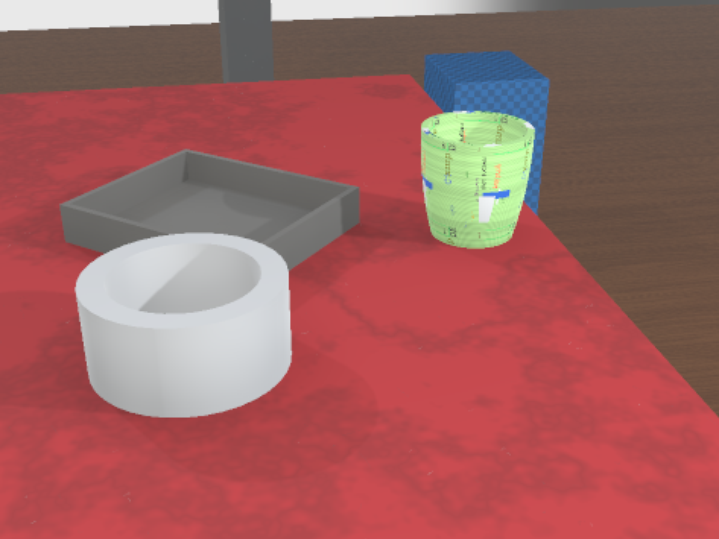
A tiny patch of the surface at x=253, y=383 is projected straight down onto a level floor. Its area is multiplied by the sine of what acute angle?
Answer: 0 deg
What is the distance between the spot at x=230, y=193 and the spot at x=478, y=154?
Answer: 19.7 centimetres
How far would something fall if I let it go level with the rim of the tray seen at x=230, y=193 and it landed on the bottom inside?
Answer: 2.2 centimetres
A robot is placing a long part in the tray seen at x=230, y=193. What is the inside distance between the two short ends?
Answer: 14.0 centimetres
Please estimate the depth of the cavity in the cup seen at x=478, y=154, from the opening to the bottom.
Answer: 6.3 centimetres
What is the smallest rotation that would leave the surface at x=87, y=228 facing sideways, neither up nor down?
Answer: 0 deg
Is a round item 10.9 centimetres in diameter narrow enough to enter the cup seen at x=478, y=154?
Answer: no
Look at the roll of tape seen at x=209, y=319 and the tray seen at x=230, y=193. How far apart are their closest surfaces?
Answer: 2.1 centimetres
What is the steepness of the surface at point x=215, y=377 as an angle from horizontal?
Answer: 90 deg
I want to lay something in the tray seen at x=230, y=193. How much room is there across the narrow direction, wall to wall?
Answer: 11.4 centimetres
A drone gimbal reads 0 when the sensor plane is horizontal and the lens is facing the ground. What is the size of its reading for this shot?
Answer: 63 deg
